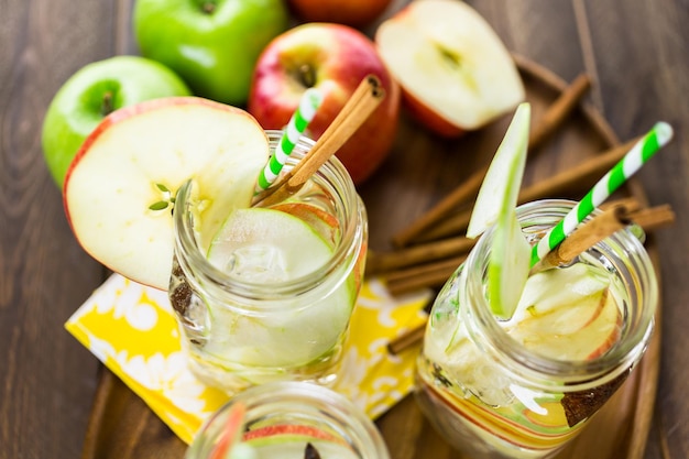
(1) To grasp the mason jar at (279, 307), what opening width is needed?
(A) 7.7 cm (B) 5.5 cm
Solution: A
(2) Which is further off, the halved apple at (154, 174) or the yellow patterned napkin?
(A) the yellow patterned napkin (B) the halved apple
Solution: A
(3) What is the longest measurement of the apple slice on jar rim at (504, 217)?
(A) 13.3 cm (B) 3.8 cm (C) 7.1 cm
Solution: C
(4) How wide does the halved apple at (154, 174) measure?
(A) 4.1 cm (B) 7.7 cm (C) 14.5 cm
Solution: B
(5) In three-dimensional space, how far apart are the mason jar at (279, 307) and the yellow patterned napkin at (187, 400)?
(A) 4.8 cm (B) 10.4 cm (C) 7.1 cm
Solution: B
